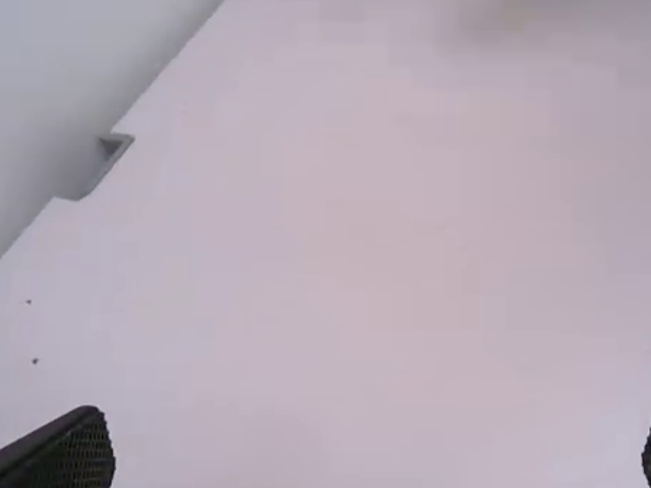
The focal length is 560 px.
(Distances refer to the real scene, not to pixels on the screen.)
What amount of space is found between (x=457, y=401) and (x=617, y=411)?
0.064m

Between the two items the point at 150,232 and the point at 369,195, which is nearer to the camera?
the point at 369,195

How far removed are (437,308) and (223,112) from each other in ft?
0.786

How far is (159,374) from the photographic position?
294mm

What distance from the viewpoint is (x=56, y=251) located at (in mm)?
380

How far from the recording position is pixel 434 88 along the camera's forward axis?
367 mm

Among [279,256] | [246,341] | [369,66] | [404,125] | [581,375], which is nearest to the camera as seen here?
[581,375]

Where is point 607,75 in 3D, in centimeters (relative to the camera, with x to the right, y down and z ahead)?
(17.3, -10.4, 32.6)

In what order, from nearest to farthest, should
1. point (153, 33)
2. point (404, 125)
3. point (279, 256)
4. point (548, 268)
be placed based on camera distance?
point (548, 268)
point (279, 256)
point (404, 125)
point (153, 33)

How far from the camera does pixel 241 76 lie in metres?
0.445

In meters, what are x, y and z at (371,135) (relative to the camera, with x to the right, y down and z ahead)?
(0.030, -0.070, 0.357)

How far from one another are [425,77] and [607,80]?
11.7cm

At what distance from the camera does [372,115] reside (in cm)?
36.8

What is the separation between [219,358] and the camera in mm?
288

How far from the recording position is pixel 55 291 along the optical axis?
35.6cm

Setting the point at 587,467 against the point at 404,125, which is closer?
the point at 587,467

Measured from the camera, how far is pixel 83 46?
17.65 inches

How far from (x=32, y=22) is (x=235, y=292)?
0.263 metres

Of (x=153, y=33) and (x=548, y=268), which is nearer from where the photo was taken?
(x=548, y=268)

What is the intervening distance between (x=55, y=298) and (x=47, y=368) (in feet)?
0.163

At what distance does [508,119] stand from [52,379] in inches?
11.68

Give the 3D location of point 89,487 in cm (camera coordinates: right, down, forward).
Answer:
(-3.7, 3.9, 9.3)

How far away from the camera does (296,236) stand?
0.322 meters
